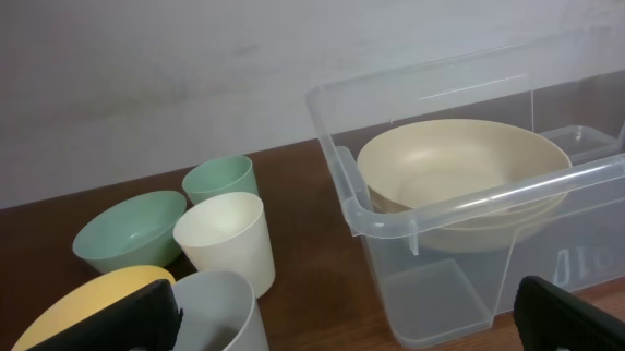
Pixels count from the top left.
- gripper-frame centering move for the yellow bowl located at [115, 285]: left by 21.1 centimeters and down by 15.8 centimeters
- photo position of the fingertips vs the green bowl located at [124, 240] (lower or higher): lower
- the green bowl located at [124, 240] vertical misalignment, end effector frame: down by 19.4 centimeters
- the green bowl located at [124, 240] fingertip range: 44.0 centimeters
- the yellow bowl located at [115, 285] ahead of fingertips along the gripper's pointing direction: 16.7 centimeters
